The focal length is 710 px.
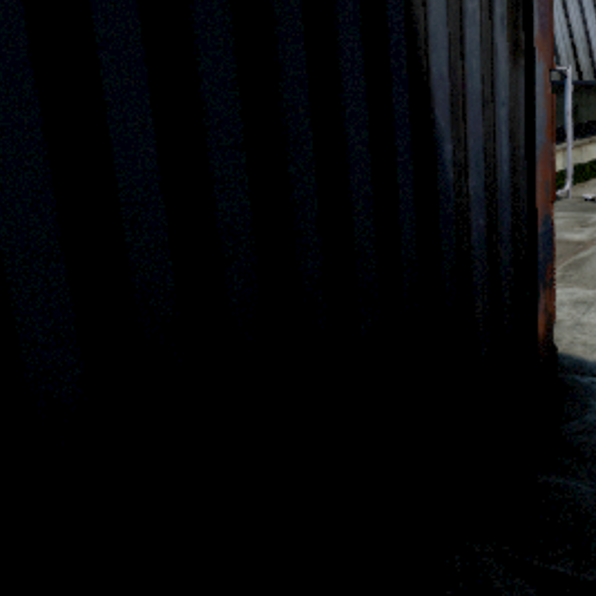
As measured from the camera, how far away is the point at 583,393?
417cm

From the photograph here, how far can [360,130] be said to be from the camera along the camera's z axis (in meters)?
2.43

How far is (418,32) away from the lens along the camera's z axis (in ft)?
8.76

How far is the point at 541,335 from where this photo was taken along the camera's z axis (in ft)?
12.3

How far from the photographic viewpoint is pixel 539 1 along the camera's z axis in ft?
10.9

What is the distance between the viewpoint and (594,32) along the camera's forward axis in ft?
64.9

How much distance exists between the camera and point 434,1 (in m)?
2.69
